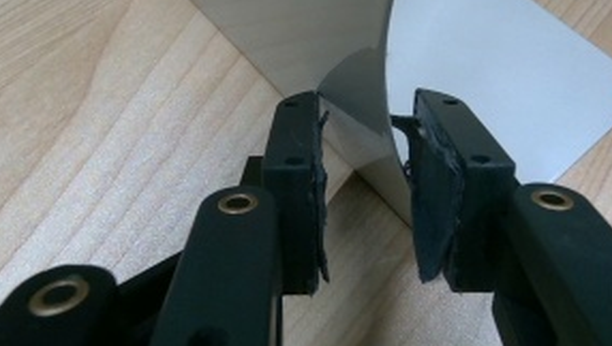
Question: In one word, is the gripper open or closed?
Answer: Open

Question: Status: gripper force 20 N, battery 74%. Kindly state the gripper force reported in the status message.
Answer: The gripper force is 20 N.

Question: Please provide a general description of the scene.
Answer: A black gripper with worn, ragged padding on its fingers is positioned above a surface with a light wood grain. A smooth grey sheet with a curved edge extends between the fingers from the top of the view. A flat, pale white piece lies behind it on the right.

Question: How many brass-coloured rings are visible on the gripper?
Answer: There are three brass-coloured rings visible on the gripper.

Question: What's the range from the camera to pixel column 257, row 150?
Answer: About 123 mm

Question: Which is at less depth: pixel column 409, row 272 or pixel column 41, row 7?
Answer: Pixel column 409, row 272

Question: Give me the range from the camera to the spot seen at column 512, row 69.
Answer: About 130 mm

Question: How far does pixel column 409, row 272 sit from the spot seen at column 360, row 101?
Answer: About 43 mm

